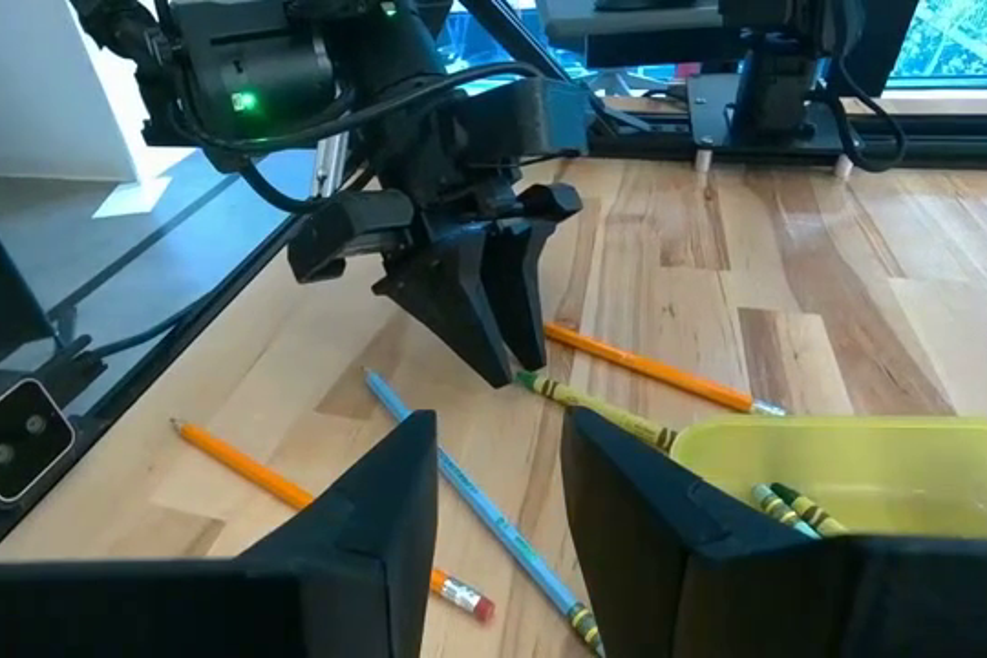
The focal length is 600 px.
What's the horizontal offset of the blue pencil from the tool tip in this view (millimeters)? Number only. Positive means right. +31
Compute the distance along the gripper's forward axis from the finger tips to the yellow-green supply box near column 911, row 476. (Unit: millimeters) Number only. 102
For the yellow-green supply box, what's the left/right correction for the gripper (millimeters)? Number only. Use signs: + is right. +174
